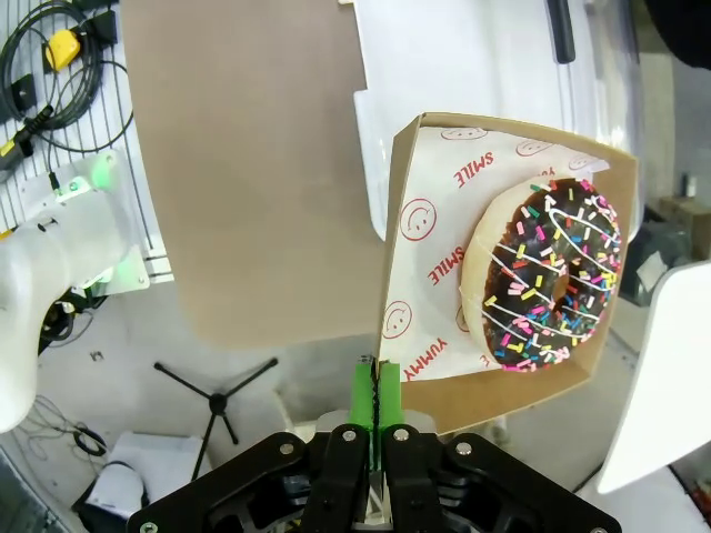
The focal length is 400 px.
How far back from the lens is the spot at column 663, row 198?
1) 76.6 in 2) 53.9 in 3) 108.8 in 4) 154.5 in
2) 53.9 in
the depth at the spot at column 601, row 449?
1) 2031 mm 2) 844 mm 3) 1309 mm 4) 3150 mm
1) 2031 mm
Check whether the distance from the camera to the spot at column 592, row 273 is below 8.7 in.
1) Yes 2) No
1) Yes
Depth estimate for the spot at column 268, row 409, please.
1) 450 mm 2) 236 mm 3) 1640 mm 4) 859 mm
3) 1640 mm
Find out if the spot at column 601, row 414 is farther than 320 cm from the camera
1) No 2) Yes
1) No
